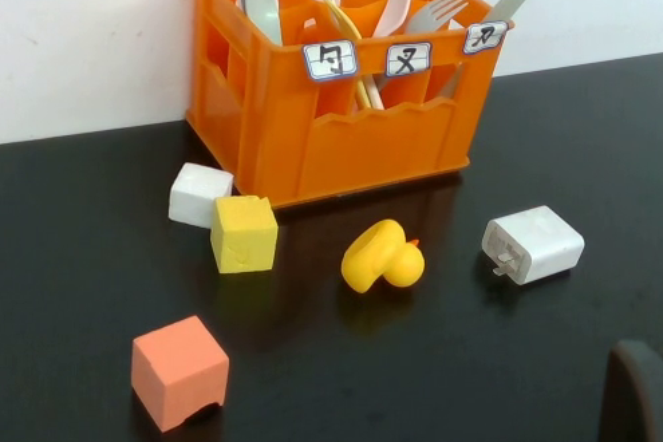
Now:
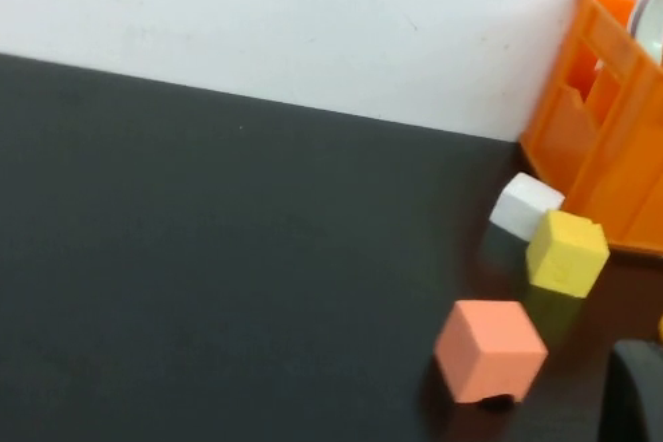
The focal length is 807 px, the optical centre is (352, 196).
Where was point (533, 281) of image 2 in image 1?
[221, 270]
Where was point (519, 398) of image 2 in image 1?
[221, 402]
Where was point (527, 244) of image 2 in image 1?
[209, 231]
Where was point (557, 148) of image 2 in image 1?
[218, 123]
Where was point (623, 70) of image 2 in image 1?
[245, 47]
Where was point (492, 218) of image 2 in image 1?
[170, 216]
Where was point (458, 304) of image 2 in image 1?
[136, 342]
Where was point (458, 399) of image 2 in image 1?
[163, 429]
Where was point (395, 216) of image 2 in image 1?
[69, 249]
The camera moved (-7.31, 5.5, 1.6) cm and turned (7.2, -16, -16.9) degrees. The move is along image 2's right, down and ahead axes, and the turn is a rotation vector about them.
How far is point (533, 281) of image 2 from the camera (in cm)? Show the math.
Same point in image 1: (221, 270)
Lens distortion: small
Without the rotation = (221, 270) rotated by (-7.2, 16, 16.9) degrees = (413, 363)
Disparity in x = 413 - 533 = -120 px
Pixels from centre = 413 - 352 = 61 px
Depth = (focal length × move right - pixels from centre × move ahead) / disparity = (807 × (-7.31) - 61 × 1.6) / (-120) = (-5899.17 - 97.6) / (-120) = -5996.77 / (-120) = 50.0 cm
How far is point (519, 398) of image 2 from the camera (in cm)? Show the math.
Same point in image 1: (221, 402)
Lens distortion: small
Without the rotation = (221, 402) rotated by (-7.2, 16, 16.9) degrees = (373, 493)
Disparity in x = 373 - 519 = -146 px
Pixels from centre = 373 - 352 = 21 px
Depth = (focal length × move right - pixels from centre × move ahead) / disparity = (807 × (-7.31) - 21 × 1.6) / (-146) = (-5899.17 - 33.6) / (-146) = -5932.77 / (-146) = 40.6 cm
